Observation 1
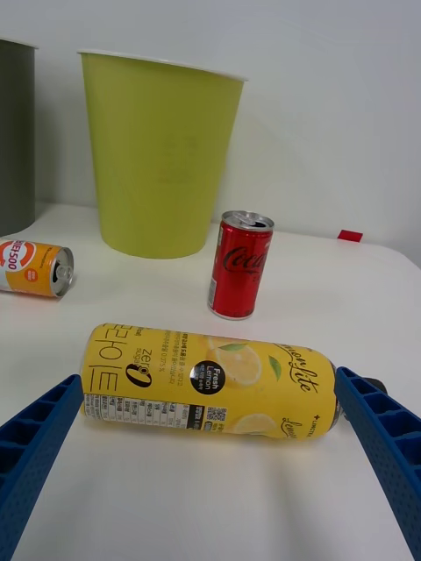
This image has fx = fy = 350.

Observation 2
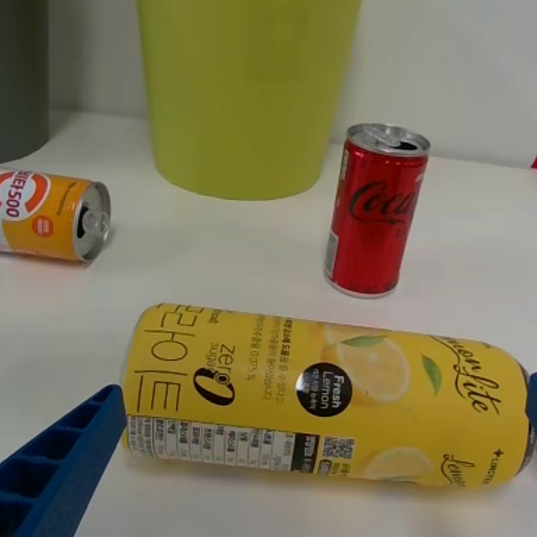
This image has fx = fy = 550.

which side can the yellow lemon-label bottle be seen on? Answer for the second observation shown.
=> left
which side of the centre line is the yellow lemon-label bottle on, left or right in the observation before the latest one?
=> left
